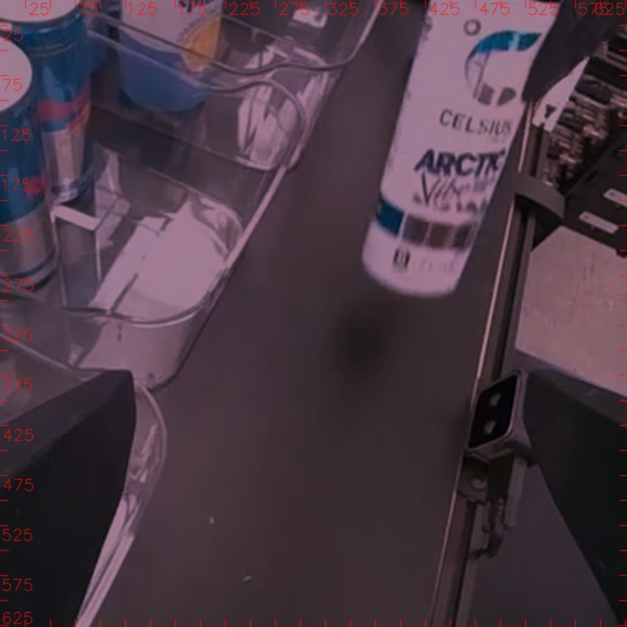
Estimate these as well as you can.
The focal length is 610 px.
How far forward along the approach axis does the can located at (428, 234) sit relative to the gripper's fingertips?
about 0.202 meters
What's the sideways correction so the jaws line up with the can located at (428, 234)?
right 0.067 meters
